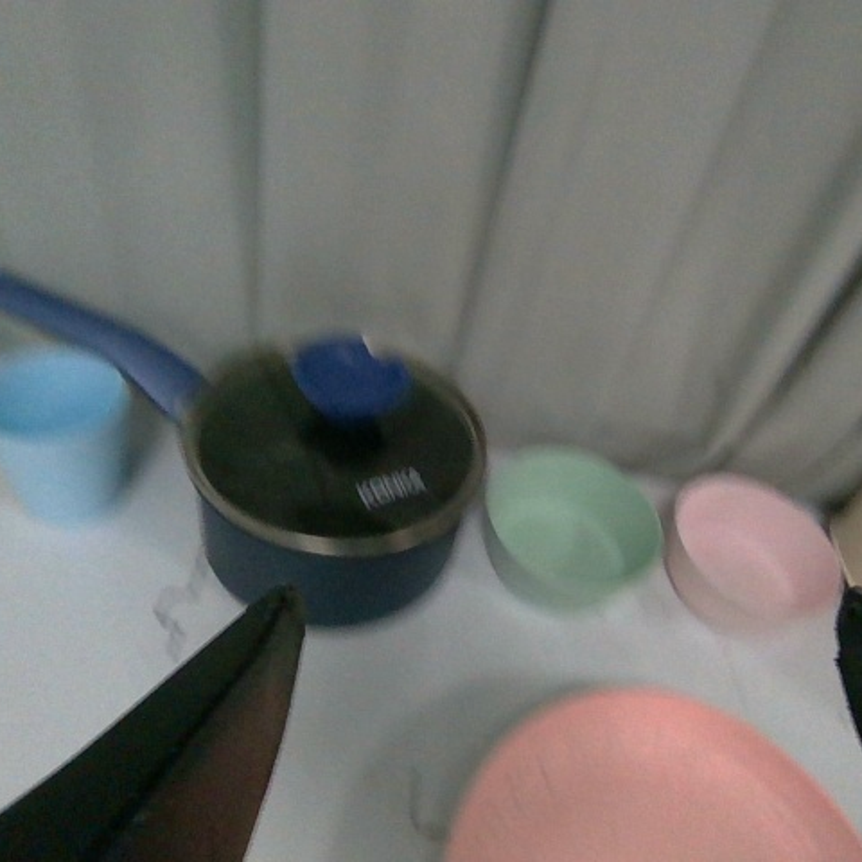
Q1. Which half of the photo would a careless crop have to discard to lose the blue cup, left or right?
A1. Left.

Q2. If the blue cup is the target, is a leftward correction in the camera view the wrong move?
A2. No.

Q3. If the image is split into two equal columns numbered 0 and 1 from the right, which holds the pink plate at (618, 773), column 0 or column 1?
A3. Column 0.

